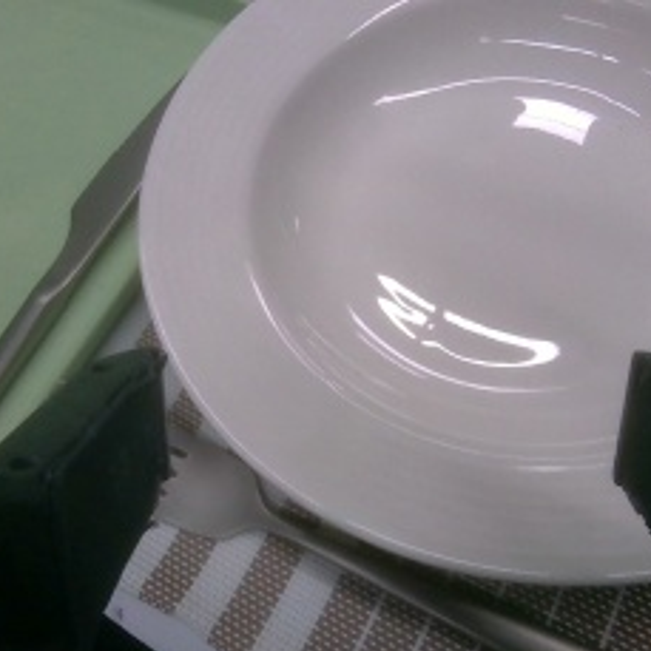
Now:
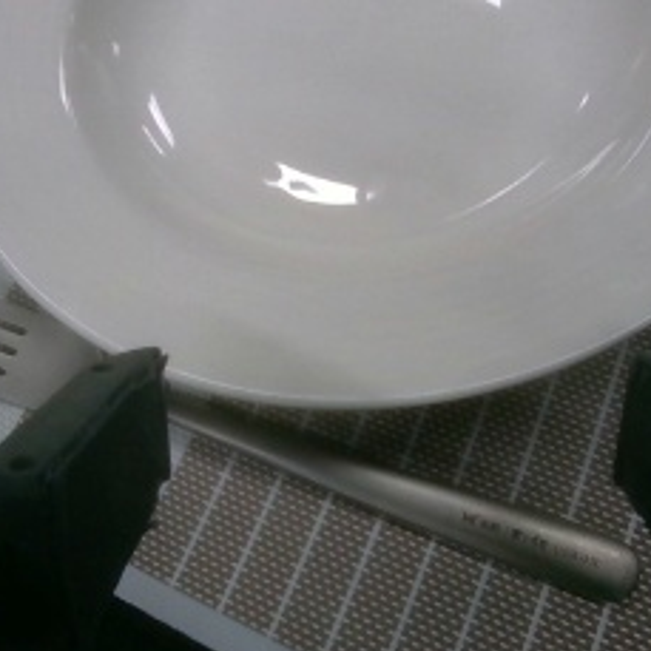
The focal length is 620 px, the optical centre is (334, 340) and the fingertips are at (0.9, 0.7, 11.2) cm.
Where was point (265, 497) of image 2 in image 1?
[413, 642]
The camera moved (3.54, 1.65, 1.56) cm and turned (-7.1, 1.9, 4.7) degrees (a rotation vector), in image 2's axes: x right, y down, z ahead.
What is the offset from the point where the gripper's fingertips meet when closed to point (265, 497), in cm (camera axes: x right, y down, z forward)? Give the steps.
In image 1: (413, 642)
Lens distortion: small
Corrected for the turn = (413, 642) rotated by (7.1, -1.9, -4.7) degrees = (409, 545)
Shift in x = 409 - 265 = 144 px
Pixels from centre = 409 - 334 = 75 px
Depth = (focal length · move right - pixels from centre · move ahead) / shift = (620 · 3.54 - 75 · 1.56) / 144 = (2194.8 - 117) / 144 = 2077.8 / 144 = 14.4 cm
Right of the camera = (x - centre x) · depth / focal length = (265 - 334) · 14.4 / 620 = -1.6 cm
Down from the camera = (y - centre y) · depth / focal length = (497 - 340) · 14.4 / 620 = 3.6 cm
From the fingertips = (right, down, depth) - fingertips = (-1.6, 3.6, 14.4) - (0.9, 0.7, 11.2) = (-2.5, 2.9, 3.2) cm
Would the fingertips close on that exact spot? no
